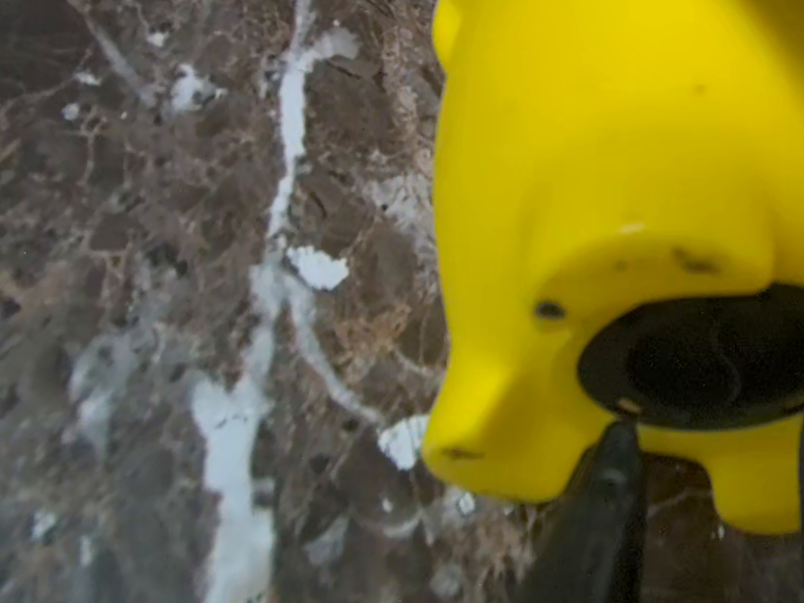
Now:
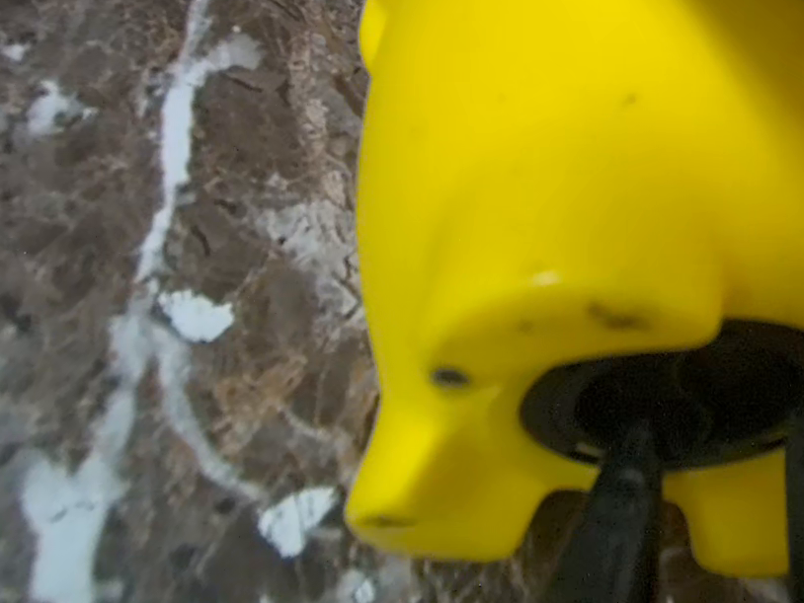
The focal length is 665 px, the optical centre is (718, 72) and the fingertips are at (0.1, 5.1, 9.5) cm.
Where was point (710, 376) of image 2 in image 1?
[744, 341]
